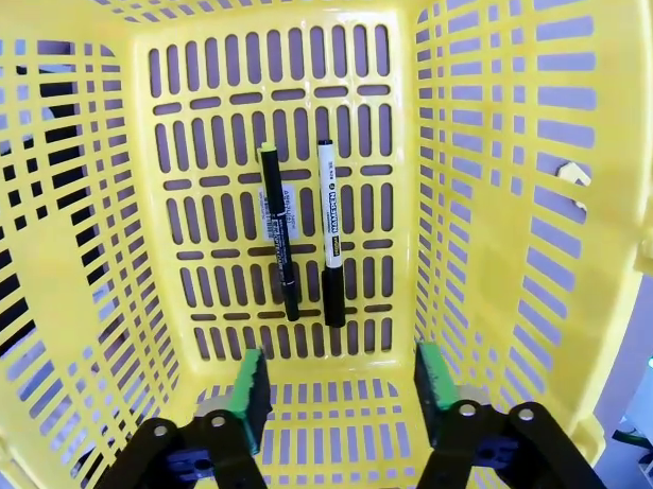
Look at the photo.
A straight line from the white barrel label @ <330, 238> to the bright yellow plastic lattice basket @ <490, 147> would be five inches long.
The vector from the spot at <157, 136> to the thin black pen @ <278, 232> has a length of four inches.
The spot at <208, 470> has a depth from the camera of four inches.
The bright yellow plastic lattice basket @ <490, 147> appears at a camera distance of six inches.
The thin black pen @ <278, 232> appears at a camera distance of ten inches.
